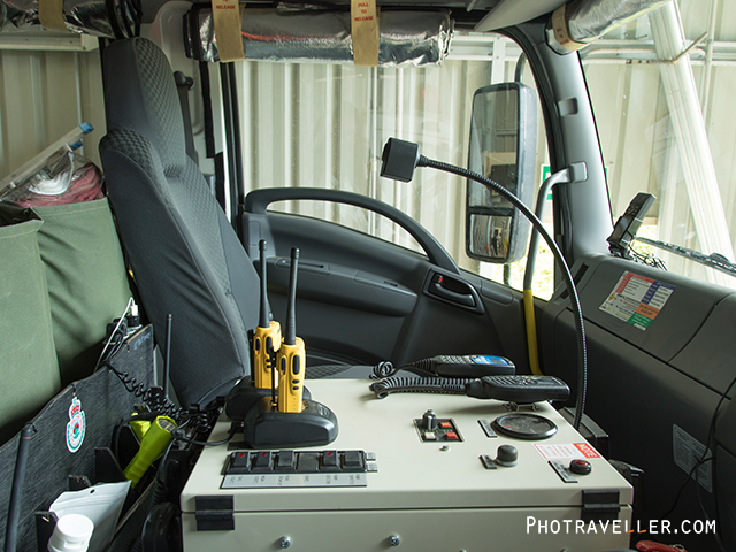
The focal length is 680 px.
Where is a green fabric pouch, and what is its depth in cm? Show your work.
Position in the image: (82, 281)
Endpoints: (79, 202), (82, 377)
Apparent size = √((82 - 79)² + (377 - 202)²) = 175 px
True size ≈ 30.3 cm
Depth = focal length × true size / apparent size = 680 × 30.3 / 175 = 117.7 cm
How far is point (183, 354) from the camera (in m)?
1.312
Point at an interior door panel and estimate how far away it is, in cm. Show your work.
Position in the image: (381, 297)
Endpoints: (250, 251), (523, 345)
Apparent size = √((523 - 250)² + (345 - 251)²) = 289 px
True size ≈ 78.6 cm
Depth = focal length × true size / apparent size = 680 × 78.6 / 289 = 184.9 cm
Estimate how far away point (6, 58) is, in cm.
218.4
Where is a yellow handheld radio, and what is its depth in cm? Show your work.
Position in the image: (291, 351)
Endpoints: (290, 411), (293, 247)
Apparent size = √((293 - 290)² + (411 - 247)²) = 164 px
True size ≈ 21.9 cm
Depth = focal length × true size / apparent size = 680 × 21.9 / 164 = 90.8 cm
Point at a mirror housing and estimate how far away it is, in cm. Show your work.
Position in the image: (504, 168)
Endpoints: (495, 262), (508, 83)
Apparent size = √((508 - 495)² + (262 - 83)²) = 179 px
True size ≈ 40.2 cm
Depth = focal length × true size / apparent size = 680 × 40.2 / 179 = 152.7 cm
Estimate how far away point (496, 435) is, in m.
0.958
